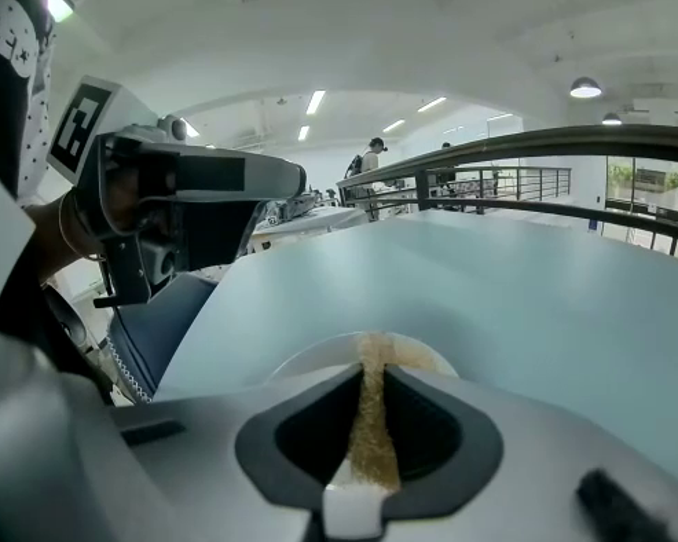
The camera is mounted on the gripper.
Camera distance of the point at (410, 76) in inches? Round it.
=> approx. 77 inches
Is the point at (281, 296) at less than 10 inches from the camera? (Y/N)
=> N
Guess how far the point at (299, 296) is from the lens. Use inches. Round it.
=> approx. 13 inches
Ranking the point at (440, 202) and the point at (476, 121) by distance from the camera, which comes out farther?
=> the point at (476, 121)
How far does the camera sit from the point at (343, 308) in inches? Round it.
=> approx. 11 inches
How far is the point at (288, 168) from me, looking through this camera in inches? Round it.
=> approx. 5 inches
